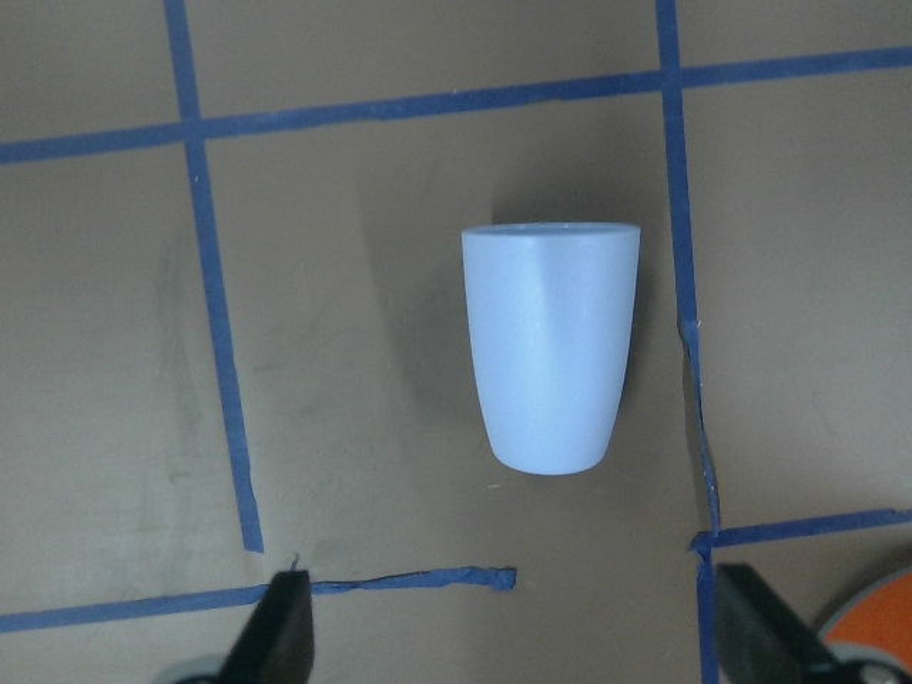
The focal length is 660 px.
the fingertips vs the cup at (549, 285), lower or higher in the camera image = Lower.
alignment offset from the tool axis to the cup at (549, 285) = Right 2cm; up 7cm.
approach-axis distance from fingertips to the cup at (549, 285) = 12cm.
